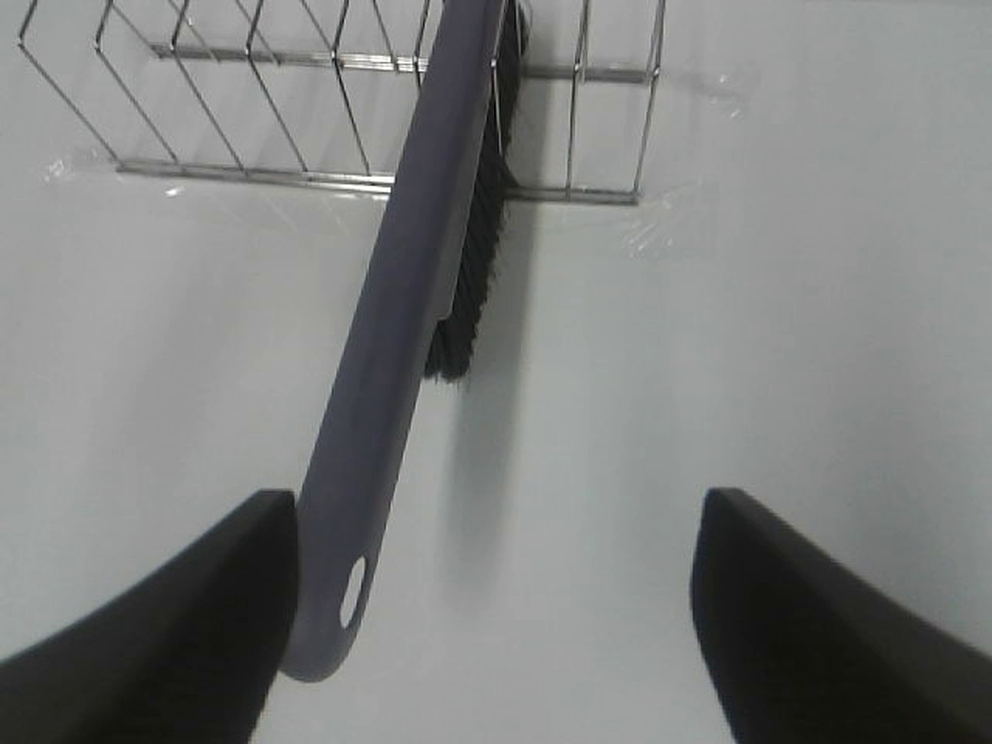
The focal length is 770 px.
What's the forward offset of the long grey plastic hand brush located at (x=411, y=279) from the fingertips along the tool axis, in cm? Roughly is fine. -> 18 cm
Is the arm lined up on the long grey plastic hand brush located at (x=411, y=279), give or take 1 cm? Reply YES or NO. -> NO
